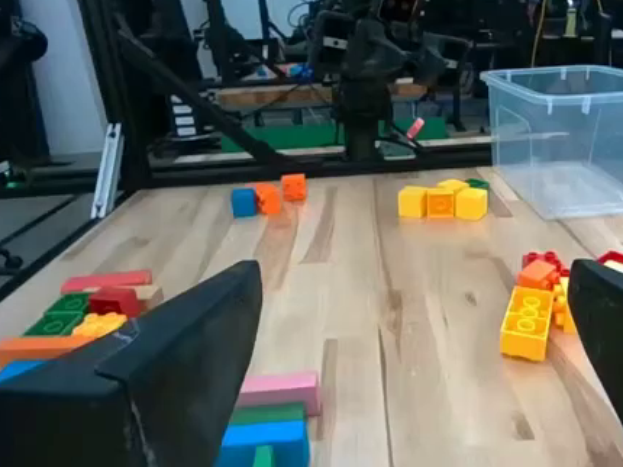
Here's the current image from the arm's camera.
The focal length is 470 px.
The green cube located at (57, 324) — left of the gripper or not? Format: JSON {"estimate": true}
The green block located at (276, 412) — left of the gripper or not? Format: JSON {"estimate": true}
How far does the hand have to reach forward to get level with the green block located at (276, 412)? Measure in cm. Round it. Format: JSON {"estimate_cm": 13}
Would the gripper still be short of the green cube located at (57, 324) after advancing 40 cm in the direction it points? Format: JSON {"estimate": false}
